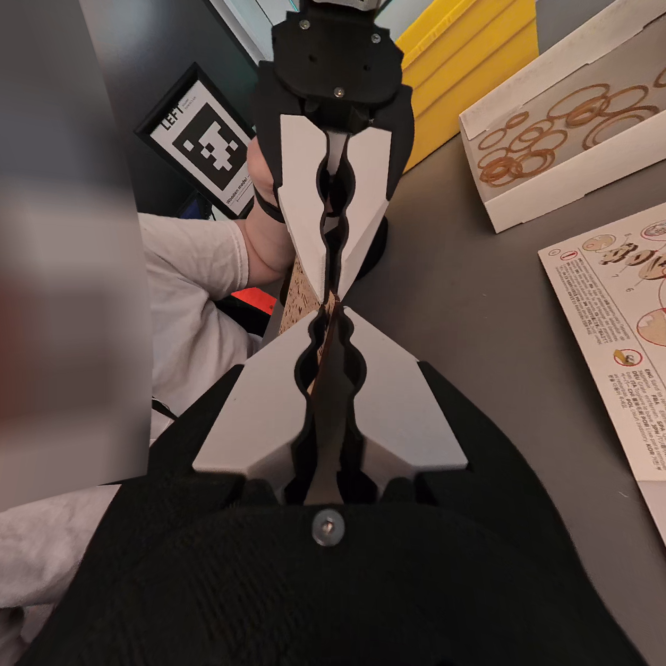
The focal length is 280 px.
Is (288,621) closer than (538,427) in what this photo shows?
Yes

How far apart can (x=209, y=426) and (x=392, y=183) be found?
15.3cm

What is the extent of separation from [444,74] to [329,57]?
9.89 inches

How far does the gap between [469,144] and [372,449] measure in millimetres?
395

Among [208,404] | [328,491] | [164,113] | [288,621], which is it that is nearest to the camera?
[288,621]

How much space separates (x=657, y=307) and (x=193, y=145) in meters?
0.939

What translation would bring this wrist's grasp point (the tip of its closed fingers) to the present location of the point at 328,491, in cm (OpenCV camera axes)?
(-0.2, 13.3, 5.8)

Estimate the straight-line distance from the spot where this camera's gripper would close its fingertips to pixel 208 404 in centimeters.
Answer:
8.7

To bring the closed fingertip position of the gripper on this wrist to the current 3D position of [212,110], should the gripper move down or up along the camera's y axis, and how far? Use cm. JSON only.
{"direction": "up", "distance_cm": 58.2}

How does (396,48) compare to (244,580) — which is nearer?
(244,580)

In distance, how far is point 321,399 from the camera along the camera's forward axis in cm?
27.1

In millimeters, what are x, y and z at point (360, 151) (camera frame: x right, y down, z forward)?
(15, -102, 156)

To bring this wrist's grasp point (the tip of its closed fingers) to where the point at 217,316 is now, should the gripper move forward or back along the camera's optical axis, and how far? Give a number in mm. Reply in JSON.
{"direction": "forward", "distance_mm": 277}

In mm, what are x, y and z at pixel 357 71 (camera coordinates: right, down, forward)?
(14, -146, 156)

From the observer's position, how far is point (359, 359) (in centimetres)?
9.7

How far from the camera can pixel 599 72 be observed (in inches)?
10.03

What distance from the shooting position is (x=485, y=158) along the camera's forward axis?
29.9 cm

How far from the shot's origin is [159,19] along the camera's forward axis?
101.6cm

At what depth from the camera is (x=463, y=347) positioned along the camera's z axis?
0.202m

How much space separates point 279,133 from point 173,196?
1.811 meters

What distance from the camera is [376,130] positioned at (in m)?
0.159

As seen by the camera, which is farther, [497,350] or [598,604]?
[497,350]

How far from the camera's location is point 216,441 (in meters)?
0.070

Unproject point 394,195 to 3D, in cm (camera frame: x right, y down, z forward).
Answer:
(8.8, -19.4, 39.5)

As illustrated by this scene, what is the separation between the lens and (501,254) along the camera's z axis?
0.222m

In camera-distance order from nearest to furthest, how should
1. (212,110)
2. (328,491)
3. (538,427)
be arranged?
(538,427) < (328,491) < (212,110)

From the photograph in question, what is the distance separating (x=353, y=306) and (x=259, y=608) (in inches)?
11.33
